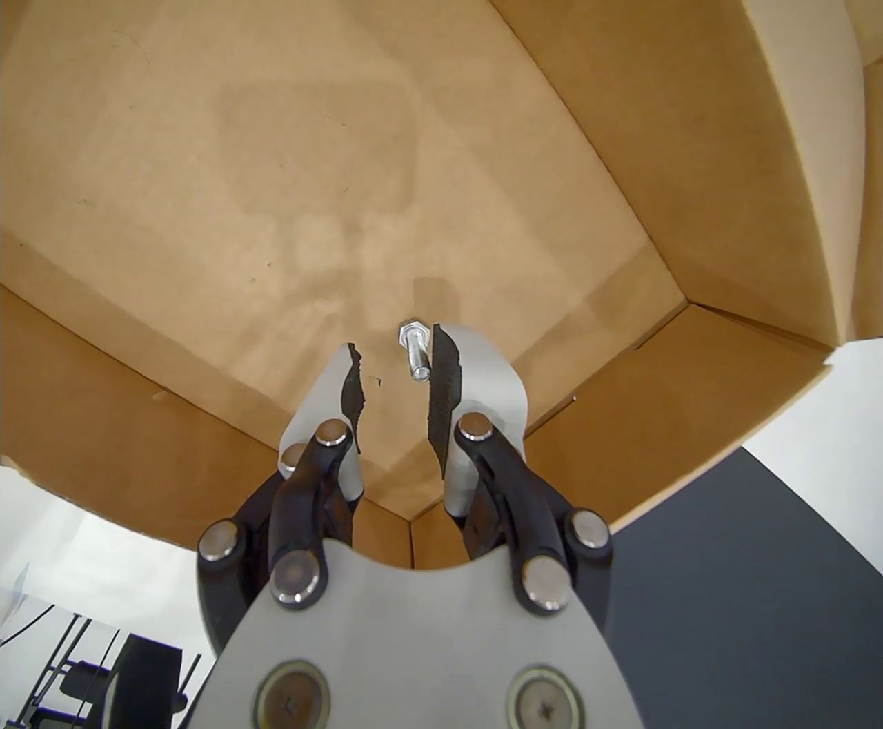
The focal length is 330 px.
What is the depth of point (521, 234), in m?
0.14
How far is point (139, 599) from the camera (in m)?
0.25
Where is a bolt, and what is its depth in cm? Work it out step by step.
Location: (416, 353)
Endpoints: (414, 319), (414, 380)
Span in pixels = 380 - 319 = 61 px
Physical span ~ 2.7 cm
Depth = focal length * physical span / span in pixels = 330 * 2.7 / 61 = 14.6 cm
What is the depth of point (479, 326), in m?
0.16
